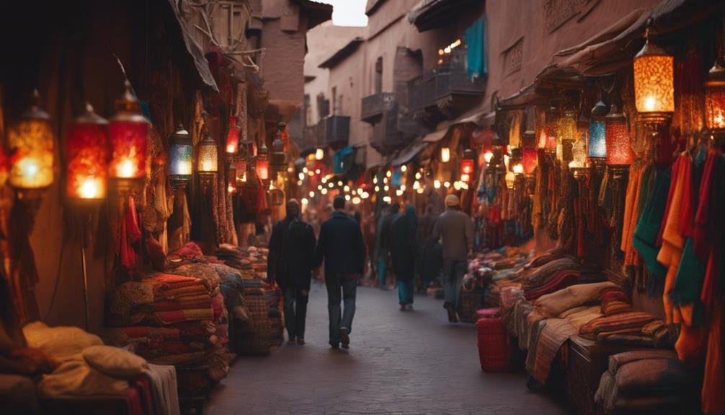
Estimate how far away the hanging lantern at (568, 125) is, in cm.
1061.7
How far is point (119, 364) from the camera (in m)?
5.67
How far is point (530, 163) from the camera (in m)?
12.30
